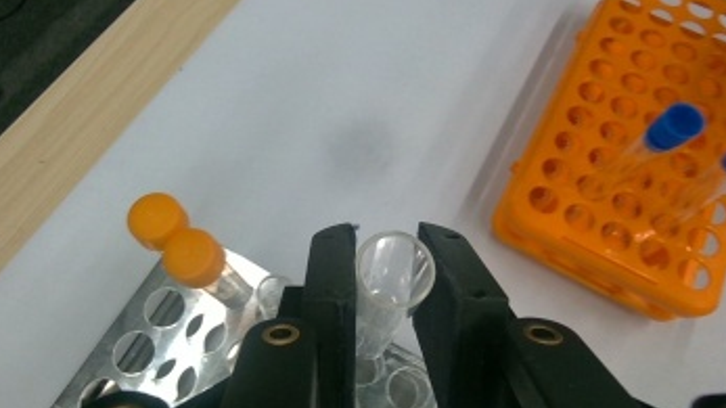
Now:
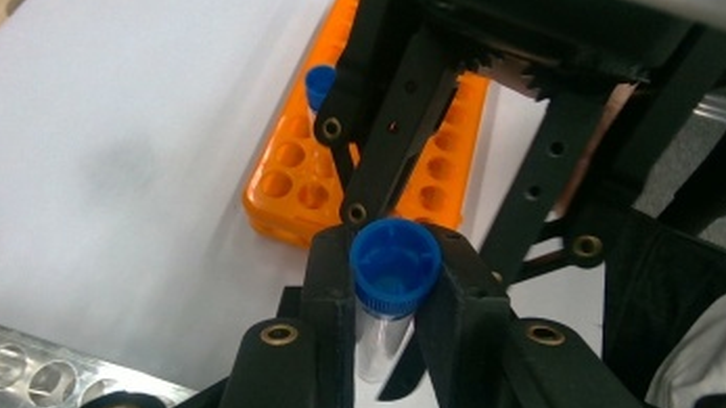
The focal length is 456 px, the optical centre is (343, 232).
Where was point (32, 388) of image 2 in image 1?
hidden
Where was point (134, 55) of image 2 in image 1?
[373, 34]
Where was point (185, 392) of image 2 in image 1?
hidden
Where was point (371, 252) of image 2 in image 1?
moved
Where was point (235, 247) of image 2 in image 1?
hidden
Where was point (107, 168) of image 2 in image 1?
[348, 146]
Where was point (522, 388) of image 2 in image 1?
on the gripper
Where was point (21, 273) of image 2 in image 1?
[271, 235]
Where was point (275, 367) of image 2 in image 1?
on the gripper
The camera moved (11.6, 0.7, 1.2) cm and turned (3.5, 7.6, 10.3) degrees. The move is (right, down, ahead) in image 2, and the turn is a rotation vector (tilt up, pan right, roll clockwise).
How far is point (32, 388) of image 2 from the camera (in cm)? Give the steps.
In image 1: hidden, so can't triangulate
Depth by eye ≈ 18.8 cm
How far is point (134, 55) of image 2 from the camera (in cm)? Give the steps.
In image 1: (373, 34)
Lens distortion: small
Without the rotation = (373, 34) rotated by (-3.5, -7.6, -10.3) degrees = (280, 69)
Disparity in x = 280 − 134 = 146 px
Pixels from centre = 280 − 343 = -63 px
Depth = (focal length × move right − pixels from centre × move ahead) ÷ disparity = (456 × 11.6 − (-63) × 1.2) ÷ 146 = (5289.6 − (-75.6)) ÷ 146 = 5365.2 ÷ 146 = 36.7 cm
